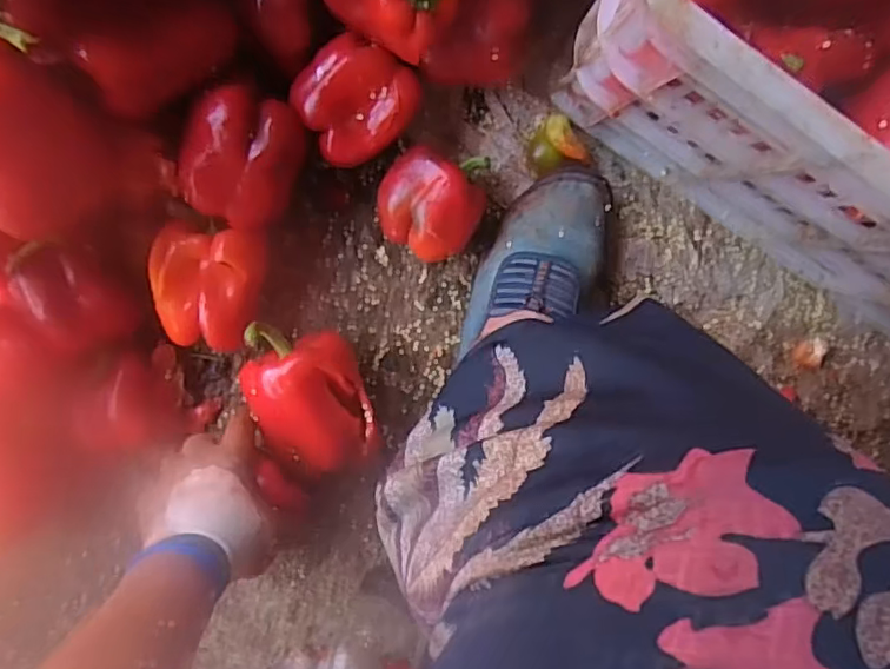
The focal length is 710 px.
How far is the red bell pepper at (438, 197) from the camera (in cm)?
56.9
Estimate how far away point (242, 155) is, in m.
0.50
